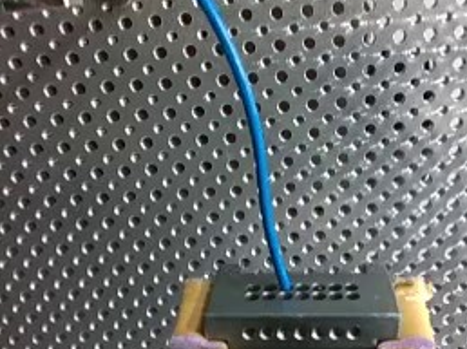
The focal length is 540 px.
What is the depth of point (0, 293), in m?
0.45
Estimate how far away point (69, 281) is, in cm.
43.6
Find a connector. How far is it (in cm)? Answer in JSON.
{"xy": [301, 313], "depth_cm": 11.2}
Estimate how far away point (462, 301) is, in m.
0.44
